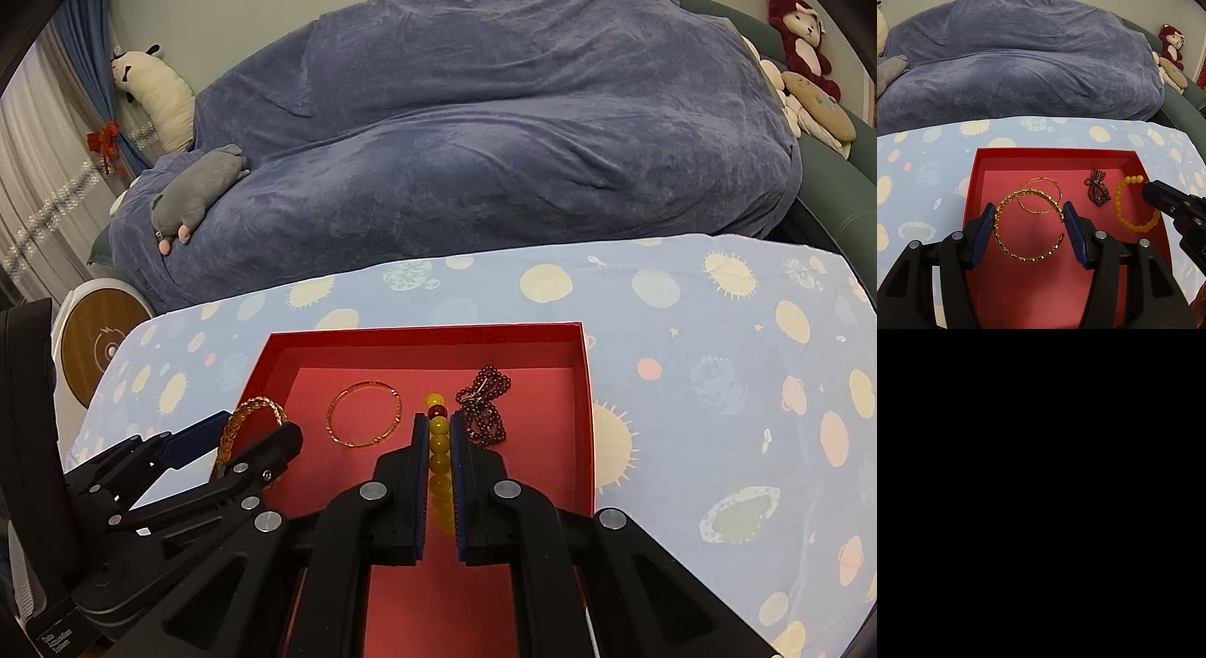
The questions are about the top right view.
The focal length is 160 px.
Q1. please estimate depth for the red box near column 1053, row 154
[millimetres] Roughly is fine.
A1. 212 mm

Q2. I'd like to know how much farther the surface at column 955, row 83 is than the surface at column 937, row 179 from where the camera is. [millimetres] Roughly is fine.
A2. 344 mm

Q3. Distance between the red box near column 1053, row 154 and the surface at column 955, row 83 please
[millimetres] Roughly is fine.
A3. 626 mm

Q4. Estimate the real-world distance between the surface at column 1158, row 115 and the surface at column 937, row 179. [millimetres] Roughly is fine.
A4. 1269 mm

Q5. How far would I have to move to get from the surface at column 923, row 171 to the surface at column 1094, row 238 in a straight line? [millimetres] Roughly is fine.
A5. 268 mm

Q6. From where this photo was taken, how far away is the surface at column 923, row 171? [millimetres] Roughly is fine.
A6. 210 mm

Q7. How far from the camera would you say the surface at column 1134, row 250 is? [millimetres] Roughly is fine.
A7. 67 mm

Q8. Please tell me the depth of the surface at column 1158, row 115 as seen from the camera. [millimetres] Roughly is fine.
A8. 857 mm

